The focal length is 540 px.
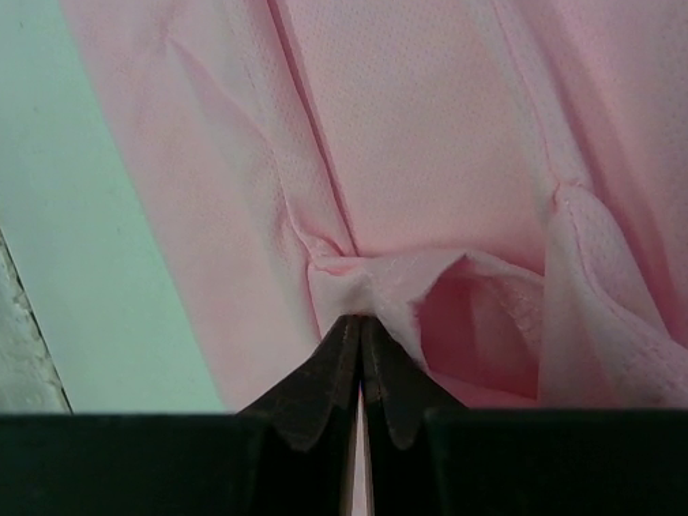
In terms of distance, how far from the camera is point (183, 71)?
16.6cm

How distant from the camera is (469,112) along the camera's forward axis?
11.3cm

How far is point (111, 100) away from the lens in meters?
0.199

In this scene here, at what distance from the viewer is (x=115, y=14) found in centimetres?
17.9

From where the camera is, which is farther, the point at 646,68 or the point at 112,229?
the point at 112,229

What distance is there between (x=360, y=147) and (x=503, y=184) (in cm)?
3.9

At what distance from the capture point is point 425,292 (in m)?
0.113

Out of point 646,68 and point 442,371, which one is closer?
point 646,68

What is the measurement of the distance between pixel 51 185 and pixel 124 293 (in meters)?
0.067

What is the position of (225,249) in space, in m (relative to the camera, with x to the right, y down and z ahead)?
(-0.040, -0.003, 0.182)

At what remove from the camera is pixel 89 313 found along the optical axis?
282 mm

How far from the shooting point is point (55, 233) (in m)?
0.277

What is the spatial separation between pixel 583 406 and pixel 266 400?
5.8 cm

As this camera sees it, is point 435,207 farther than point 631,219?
Yes

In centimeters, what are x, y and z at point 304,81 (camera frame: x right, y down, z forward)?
(-1.0, -4.6, 13.9)

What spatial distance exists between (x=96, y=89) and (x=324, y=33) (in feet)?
0.382

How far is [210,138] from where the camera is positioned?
168 mm

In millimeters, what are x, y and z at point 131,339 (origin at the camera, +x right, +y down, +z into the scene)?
(-102, 39, 260)

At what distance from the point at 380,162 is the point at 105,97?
12.6cm

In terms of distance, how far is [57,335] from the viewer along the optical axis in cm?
32.2

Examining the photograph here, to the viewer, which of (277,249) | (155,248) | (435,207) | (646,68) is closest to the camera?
(646,68)

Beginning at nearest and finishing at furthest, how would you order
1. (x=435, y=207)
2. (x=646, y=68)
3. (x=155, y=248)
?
(x=646, y=68), (x=435, y=207), (x=155, y=248)

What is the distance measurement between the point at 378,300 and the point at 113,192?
14.9 centimetres
